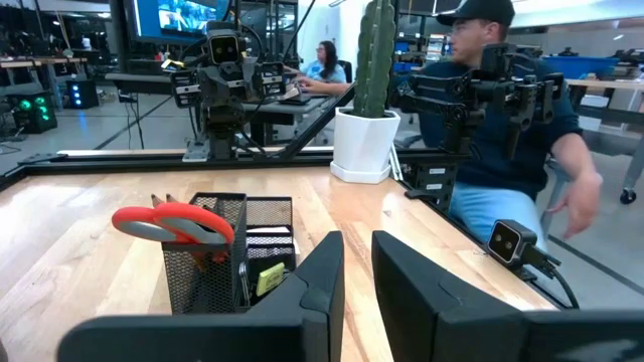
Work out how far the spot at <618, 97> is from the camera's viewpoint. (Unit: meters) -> 3.328 meters.
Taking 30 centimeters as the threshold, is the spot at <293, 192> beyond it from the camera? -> Yes.
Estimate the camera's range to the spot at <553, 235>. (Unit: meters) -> 2.241 meters.
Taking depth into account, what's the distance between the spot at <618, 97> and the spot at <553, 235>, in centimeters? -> 220.0 centimeters.
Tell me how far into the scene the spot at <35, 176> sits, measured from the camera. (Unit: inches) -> 24.0 inches.
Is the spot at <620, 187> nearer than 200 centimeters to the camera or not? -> No.
